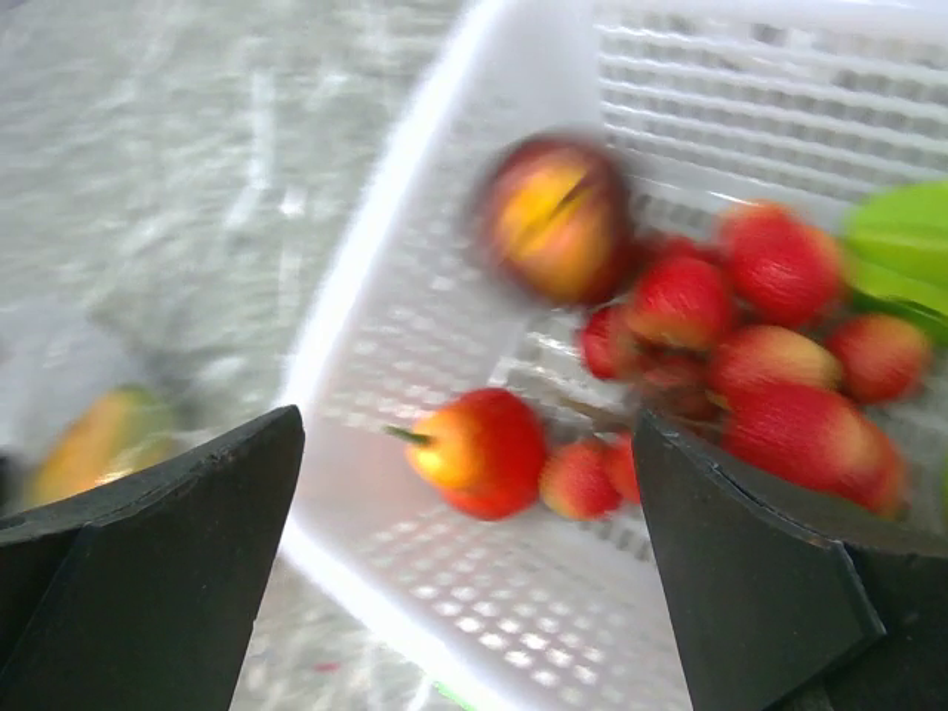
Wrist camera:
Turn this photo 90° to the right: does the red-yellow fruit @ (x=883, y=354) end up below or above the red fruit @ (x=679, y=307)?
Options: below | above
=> below
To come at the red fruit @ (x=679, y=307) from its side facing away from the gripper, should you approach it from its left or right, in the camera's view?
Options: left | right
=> right
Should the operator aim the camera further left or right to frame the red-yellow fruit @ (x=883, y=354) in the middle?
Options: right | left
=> right
